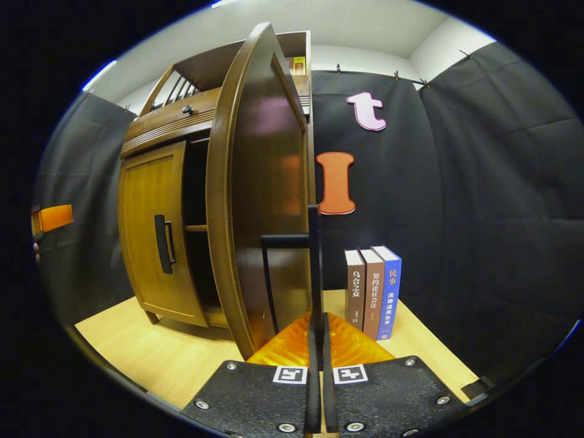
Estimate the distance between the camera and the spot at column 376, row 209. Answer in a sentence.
It's 0.838 m away.
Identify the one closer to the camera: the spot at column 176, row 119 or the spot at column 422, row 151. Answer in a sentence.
I'd say the spot at column 176, row 119.
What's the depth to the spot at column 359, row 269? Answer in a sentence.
That's 0.396 m.
